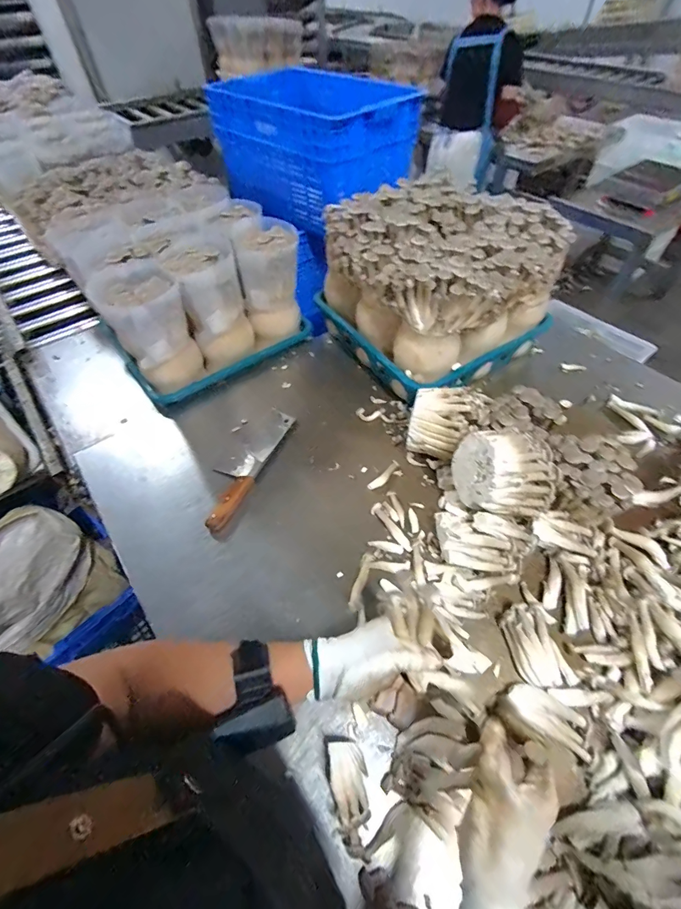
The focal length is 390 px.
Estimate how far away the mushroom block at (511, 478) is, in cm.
62.6
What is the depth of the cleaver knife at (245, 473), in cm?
77.8
